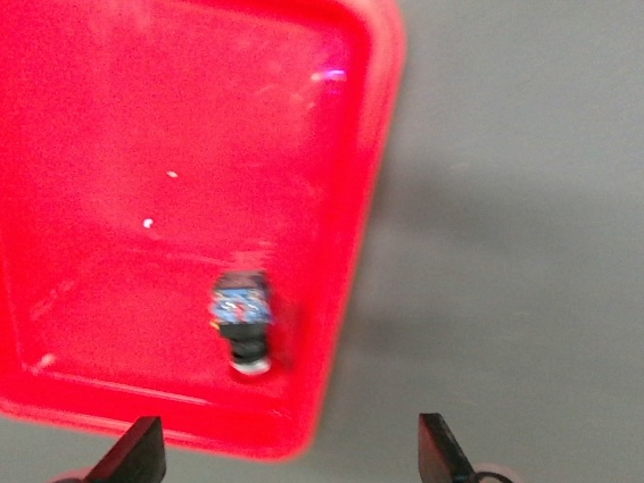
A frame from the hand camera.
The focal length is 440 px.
The arm's lateral step to align the jaws with the dark-bodied button @ 242,317 is 4 centimeters left.
Straight-line range from the fingertips to the red tray @ 123,138: 21 centimeters.
For the fingertips to be even with the dark-bodied button @ 242,317, the arm must advance 12 centimeters.
